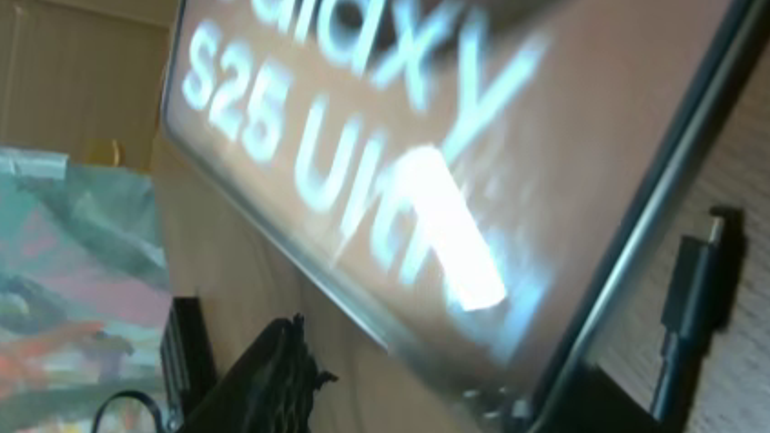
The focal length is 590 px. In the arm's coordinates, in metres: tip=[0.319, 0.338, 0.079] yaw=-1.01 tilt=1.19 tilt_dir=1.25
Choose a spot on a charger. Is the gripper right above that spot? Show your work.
Charger: pixel (696, 293)
Spot straight below the gripper: (698, 364)
Offset right in the picture ≈ 0.004 m
Offset up in the picture ≈ 0.015 m
Picture right, in the arm's axes = (cos(yaw), sin(yaw)) = (cos(-1.01), sin(-1.01)) = (0.532, -0.847)
Picture up, in the arm's axes = (-sin(yaw), cos(yaw)) = (0.847, 0.532)
Move = offset right × picture right + offset up × picture up = 0.004 × (0.532, -0.847) + 0.015 × (0.847, 0.532) = (0.015, 0.005) m
Target = tip + move = (0.319, 0.338) + (0.015, 0.005) = (0.334, 0.343) m
Distance to move = √(0.015² + 0.005²) = 0.016 m
Lined up (within 0.02 m)? 0.016 < 0.02, so yes
